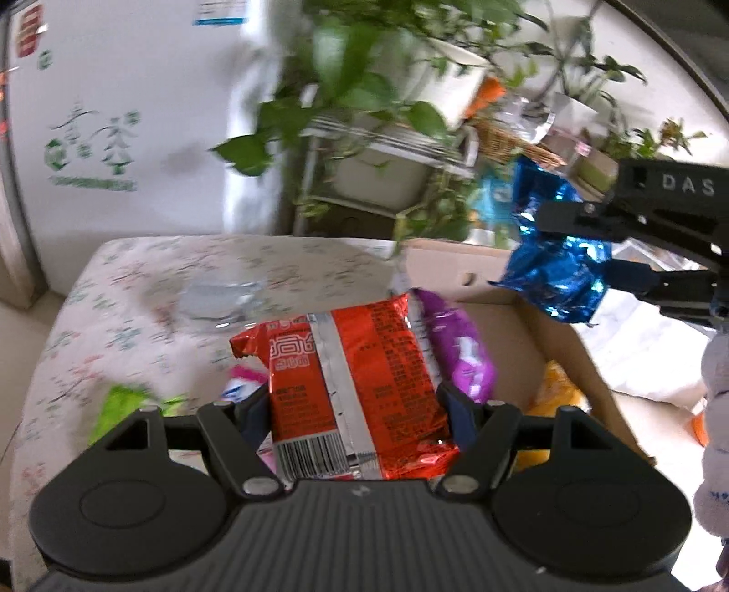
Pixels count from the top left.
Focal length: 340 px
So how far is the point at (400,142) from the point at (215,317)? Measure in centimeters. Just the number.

30.7

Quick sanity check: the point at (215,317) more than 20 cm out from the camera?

Yep

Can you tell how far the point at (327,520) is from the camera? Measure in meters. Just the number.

0.051

